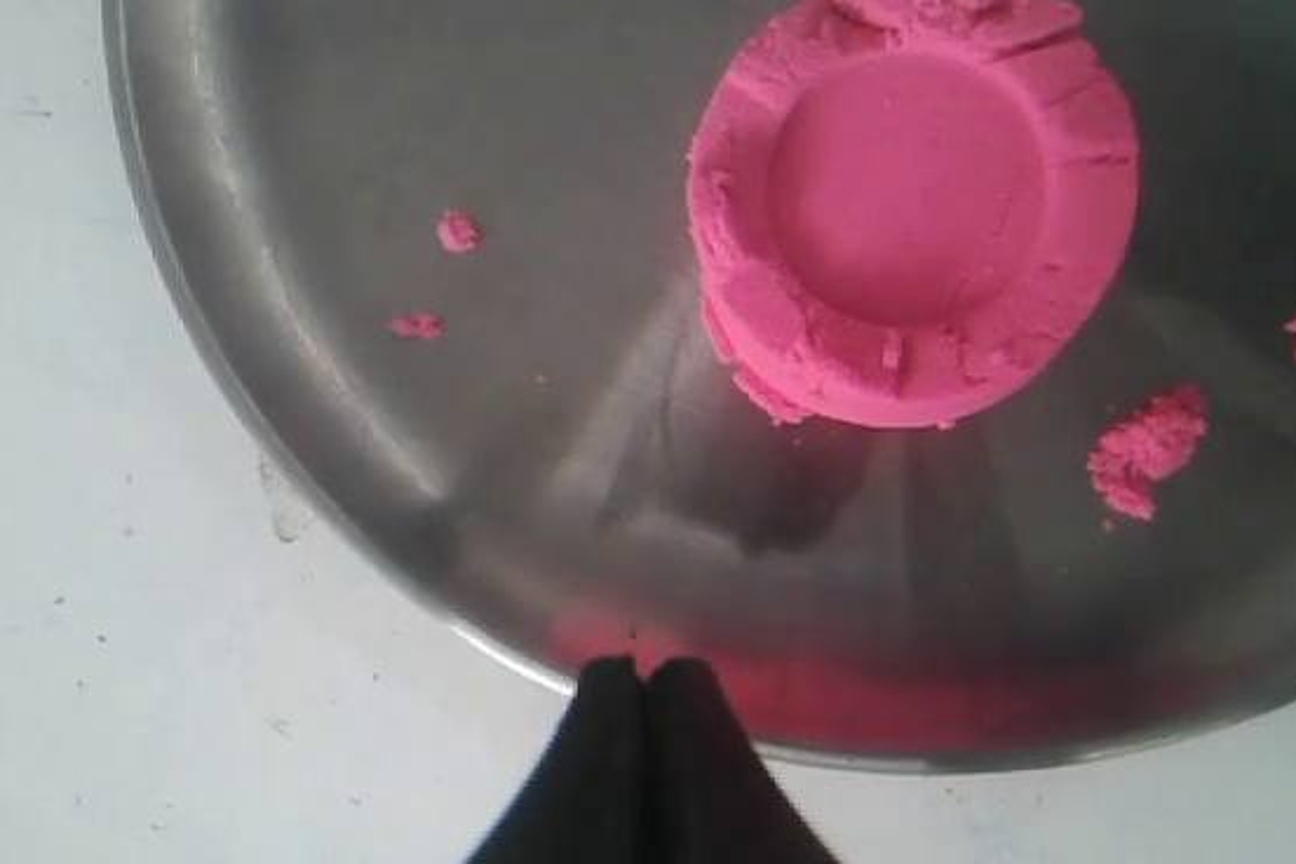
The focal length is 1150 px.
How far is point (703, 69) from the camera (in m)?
0.198
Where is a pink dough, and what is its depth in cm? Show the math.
Position in the image: (914, 153)
Endpoints: (696, 245), (1137, 151)
Size in the image = sqrt((1137 - 696)^2 + (245 - 151)^2) = 451 px
Physical size ≈ 6.0 cm
Depth = focal length * physical size / size in the image = 1150 * 6.0 / 451 = 15.3 cm
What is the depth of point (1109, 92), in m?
0.157
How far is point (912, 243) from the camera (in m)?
0.163
